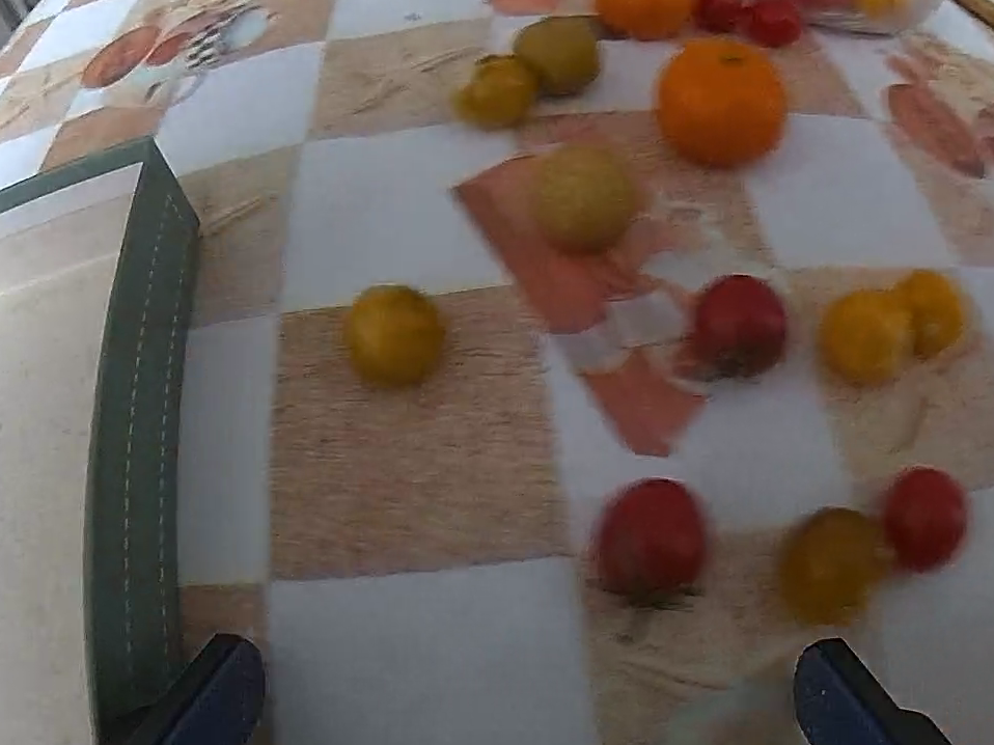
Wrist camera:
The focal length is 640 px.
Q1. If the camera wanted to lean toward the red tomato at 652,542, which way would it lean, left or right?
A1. right

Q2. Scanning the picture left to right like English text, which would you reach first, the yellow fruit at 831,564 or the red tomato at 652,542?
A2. the red tomato

